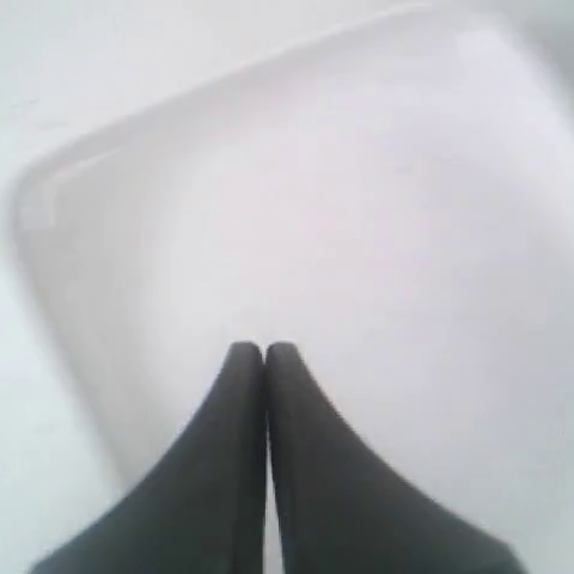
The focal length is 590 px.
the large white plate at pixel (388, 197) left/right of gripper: right
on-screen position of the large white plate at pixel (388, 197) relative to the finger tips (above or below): above
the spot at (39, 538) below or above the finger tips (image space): below
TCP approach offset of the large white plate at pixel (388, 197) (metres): 0.146
